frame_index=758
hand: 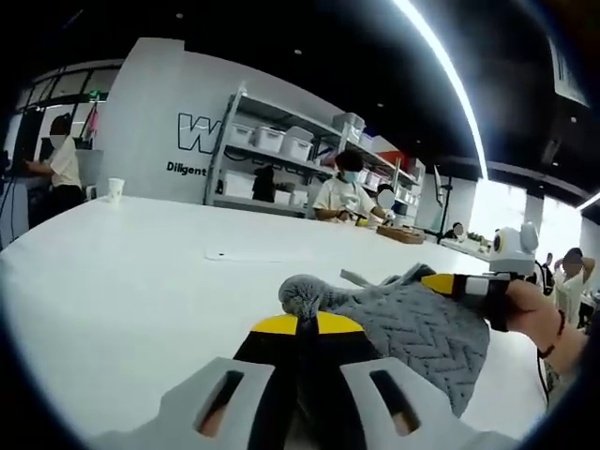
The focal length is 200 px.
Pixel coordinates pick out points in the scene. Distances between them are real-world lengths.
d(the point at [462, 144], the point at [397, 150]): 5.6 ft
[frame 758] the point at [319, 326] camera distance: 0.3 ft
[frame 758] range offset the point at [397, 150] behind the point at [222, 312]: 13.3 ft
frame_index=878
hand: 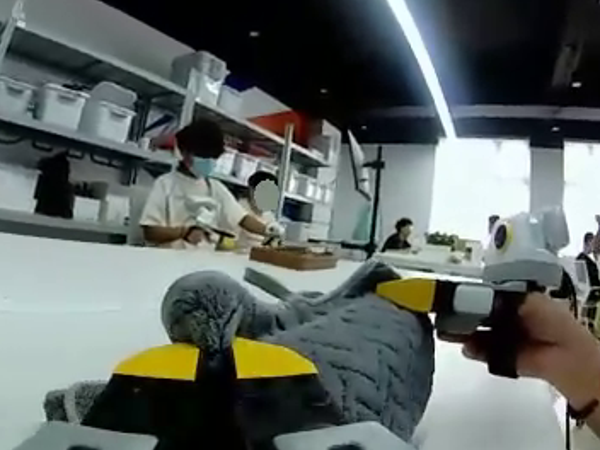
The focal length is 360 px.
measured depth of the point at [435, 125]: 17.5 ft
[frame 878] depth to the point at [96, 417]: 0.2 ft
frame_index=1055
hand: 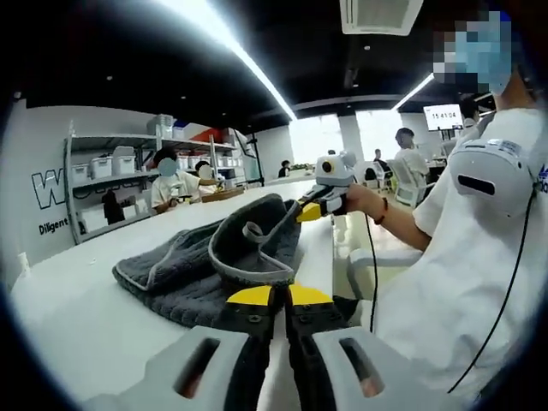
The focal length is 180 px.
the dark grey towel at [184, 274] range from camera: 0.6 ft
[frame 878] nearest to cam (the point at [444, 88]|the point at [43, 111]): the point at [43, 111]
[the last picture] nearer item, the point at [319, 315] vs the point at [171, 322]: the point at [319, 315]
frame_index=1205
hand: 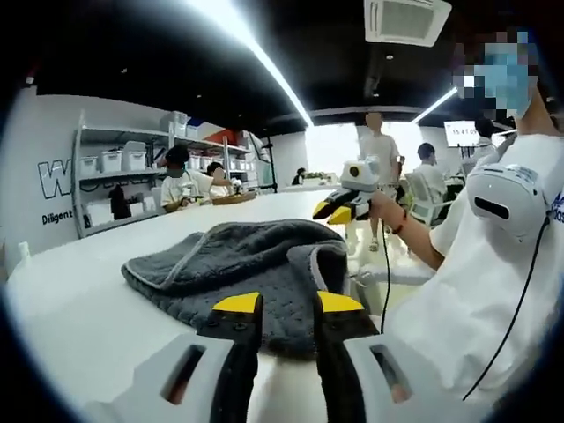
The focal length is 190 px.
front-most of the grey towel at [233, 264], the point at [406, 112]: the grey towel at [233, 264]
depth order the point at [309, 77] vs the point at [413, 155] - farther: the point at [413, 155]
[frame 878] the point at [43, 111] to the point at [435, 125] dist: 17.4 ft
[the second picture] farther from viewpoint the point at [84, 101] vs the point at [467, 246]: the point at [467, 246]
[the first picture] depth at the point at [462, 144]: 9.6 ft
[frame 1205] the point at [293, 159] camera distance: 18.9 ft
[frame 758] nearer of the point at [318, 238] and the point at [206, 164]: the point at [318, 238]
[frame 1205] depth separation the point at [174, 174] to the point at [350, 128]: 12.4 ft
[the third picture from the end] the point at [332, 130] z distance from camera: 17.3 ft
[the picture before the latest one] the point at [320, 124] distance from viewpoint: 17.9 ft
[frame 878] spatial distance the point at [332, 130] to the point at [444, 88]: 5.9 ft
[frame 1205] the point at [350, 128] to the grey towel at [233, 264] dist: 20.4 ft
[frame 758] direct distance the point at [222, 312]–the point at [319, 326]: 0.5 ft
